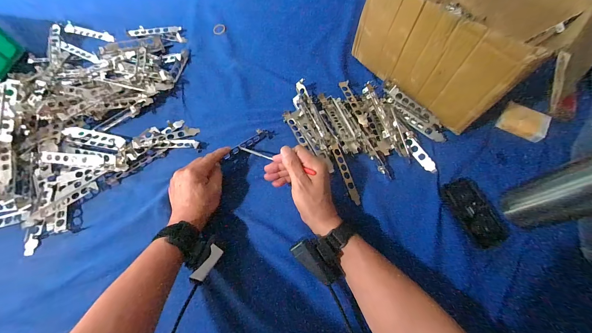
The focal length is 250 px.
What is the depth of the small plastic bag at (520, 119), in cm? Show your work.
Edge pixels: (499, 116), (547, 134)
Real size: about 9.5 cm
Size in the image = sqrt((547 - 499)^2 + (134 - 116)^2) = 51 px
Depth = focal length * real size / size in the image = 250 * 9.5 / 51 = 46.6 cm
